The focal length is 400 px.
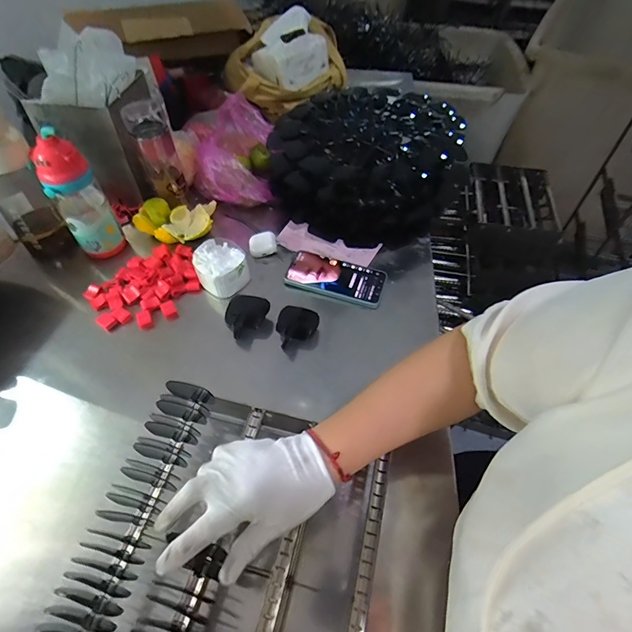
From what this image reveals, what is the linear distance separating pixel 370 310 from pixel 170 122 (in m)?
0.607

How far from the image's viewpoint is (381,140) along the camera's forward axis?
0.718m

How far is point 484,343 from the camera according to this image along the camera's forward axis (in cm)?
35.8

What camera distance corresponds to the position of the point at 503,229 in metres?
1.157

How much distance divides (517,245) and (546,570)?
1.147m

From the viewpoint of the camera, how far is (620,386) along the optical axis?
0.208 metres

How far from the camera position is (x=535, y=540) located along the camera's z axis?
0.235 m

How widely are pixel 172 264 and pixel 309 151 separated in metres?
0.321

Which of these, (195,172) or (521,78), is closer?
(195,172)

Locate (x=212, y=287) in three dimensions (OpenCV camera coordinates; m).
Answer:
(-0.164, -0.045, 0.627)

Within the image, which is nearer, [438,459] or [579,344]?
[579,344]

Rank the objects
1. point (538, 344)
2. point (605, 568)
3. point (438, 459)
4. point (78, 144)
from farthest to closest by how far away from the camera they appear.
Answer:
point (78, 144), point (438, 459), point (538, 344), point (605, 568)

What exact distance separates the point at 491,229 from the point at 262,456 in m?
1.049

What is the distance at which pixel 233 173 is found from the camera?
2.330 ft

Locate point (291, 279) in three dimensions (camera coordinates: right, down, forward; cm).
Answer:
(-4.1, -6.0, 65.2)

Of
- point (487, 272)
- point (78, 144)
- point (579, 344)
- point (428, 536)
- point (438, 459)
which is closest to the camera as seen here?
point (579, 344)

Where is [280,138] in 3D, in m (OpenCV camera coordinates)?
(-0.067, -0.339, 0.754)

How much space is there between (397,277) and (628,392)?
493 mm

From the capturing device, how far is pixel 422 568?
44.7cm

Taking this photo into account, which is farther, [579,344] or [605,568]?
[579,344]

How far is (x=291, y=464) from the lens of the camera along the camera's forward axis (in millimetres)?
368

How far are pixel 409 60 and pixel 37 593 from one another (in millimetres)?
1849

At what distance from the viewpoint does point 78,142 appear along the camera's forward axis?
0.689 metres
